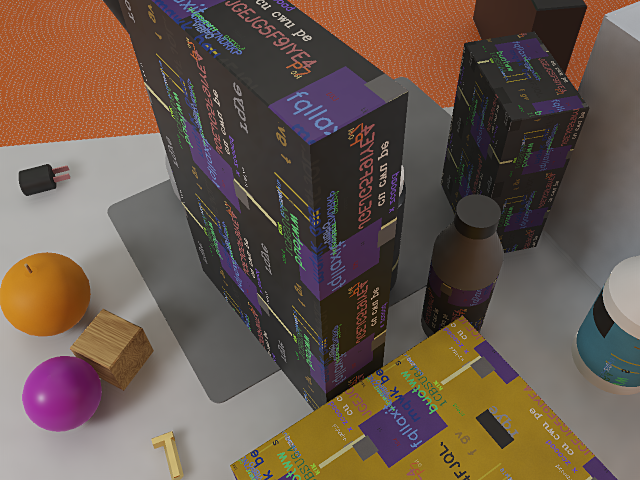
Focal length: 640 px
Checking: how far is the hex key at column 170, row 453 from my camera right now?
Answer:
0.485 meters.
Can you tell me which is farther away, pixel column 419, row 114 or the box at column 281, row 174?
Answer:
Pixel column 419, row 114.
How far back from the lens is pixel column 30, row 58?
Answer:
2.346 meters.
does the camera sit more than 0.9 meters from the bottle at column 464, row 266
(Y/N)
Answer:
N.
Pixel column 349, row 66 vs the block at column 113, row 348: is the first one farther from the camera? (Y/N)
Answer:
N.
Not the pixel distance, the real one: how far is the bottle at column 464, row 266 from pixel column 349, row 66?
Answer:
0.212 meters.
